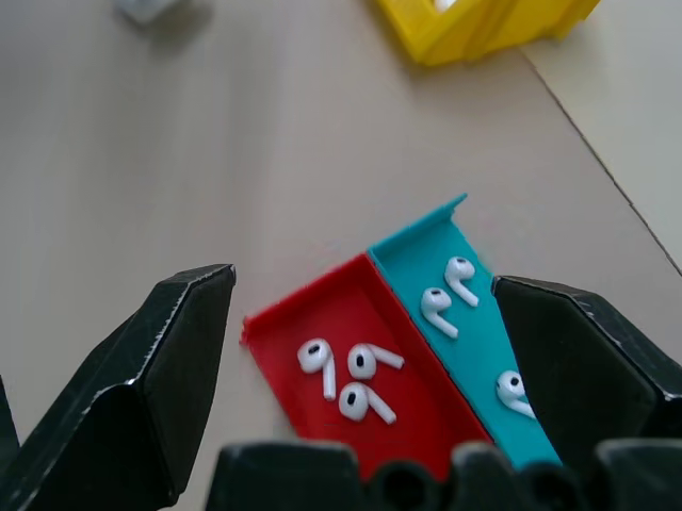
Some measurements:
1. What's nearer the camera in this picture, the spot at column 630, row 205 or the spot at column 119, row 353?
(A) the spot at column 630, row 205
(B) the spot at column 119, row 353
B
2. Please report the distance between the lens and the spot at column 539, row 302.
(A) 121 millimeters
(B) 84 millimeters
B
3. Going by depth from the camera, is the spot at column 240, row 170 the nearer one relative to the spot at column 298, row 433?
(A) Yes
(B) No
B
4. Work out how far the spot at column 260, row 355 is from the camera's viewpoint.
(A) 736 millimeters
(B) 200 millimeters
(C) 384 millimeters
B
5. Looking at this photo, what's the depth of the spot at column 580, row 122?
(A) 288 millimeters
(B) 576 millimeters
A
6. From the spot at column 260, row 355, how far is the spot at column 298, row 433?
(A) 21 millimeters
(B) 6 millimeters
(C) 11 millimeters
(D) 40 millimeters
D
